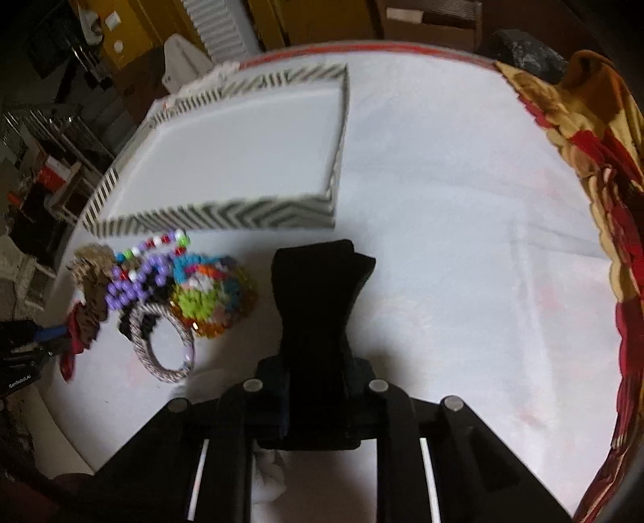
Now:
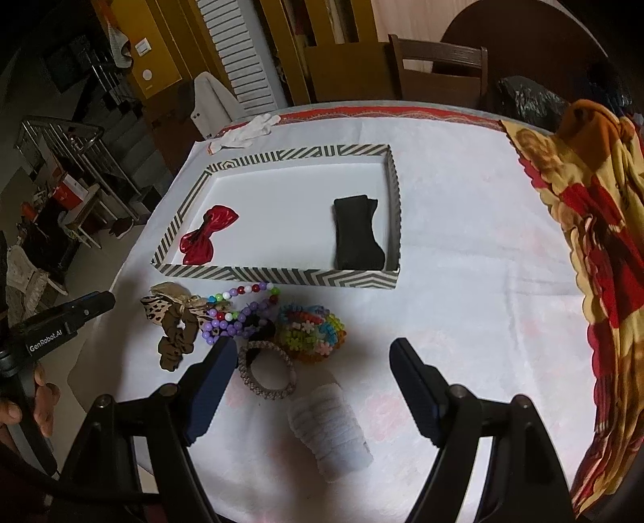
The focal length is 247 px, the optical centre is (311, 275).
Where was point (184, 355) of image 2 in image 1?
[101, 324]
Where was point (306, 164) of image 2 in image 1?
[253, 99]
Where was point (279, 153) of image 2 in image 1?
[220, 89]
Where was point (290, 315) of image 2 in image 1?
[188, 270]
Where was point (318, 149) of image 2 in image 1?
[262, 78]
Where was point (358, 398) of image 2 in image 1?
hidden
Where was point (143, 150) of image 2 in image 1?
[124, 123]
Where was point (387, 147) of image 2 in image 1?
[343, 68]
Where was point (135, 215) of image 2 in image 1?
hidden
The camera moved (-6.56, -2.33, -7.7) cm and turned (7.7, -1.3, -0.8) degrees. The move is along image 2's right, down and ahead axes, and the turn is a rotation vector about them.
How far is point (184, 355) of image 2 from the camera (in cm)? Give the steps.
Match in image 1: (101, 324)
Lens distortion: too large to triangulate
Depth ~ 25.9 cm
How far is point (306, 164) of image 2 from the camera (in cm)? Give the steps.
Match in image 1: (253, 99)
Lens distortion: too large to triangulate
Depth ~ 38.3 cm
